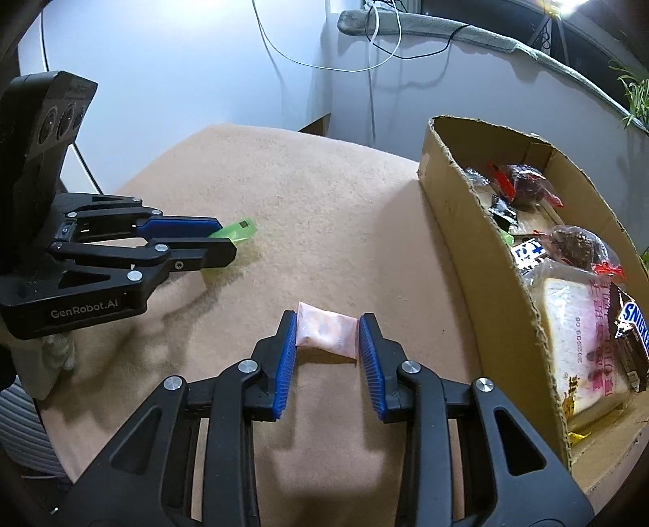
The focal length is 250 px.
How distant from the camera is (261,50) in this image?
1.162 feet

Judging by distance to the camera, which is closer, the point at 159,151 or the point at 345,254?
the point at 345,254

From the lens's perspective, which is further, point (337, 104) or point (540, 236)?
point (337, 104)

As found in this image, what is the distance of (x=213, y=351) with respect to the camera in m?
0.125

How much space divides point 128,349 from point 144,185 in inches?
8.66

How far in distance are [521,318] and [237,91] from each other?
0.506 meters

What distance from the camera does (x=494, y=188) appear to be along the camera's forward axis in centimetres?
19.5

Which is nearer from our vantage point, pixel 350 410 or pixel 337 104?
pixel 350 410

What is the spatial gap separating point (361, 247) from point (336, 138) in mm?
662

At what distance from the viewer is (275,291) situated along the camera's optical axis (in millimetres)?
150

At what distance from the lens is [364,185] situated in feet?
0.687

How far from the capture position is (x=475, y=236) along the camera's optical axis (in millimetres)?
111

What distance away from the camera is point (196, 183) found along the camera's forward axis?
0.759ft

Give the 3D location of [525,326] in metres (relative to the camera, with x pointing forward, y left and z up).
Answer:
(0.069, -0.074, -0.027)

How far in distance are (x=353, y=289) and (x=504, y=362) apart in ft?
0.312

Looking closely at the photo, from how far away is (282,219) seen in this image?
18.8cm

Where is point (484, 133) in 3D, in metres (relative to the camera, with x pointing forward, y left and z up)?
(0.173, -0.144, 0.110)

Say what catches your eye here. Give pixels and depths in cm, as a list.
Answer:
- pink snack packet (327,335): 12.3 cm
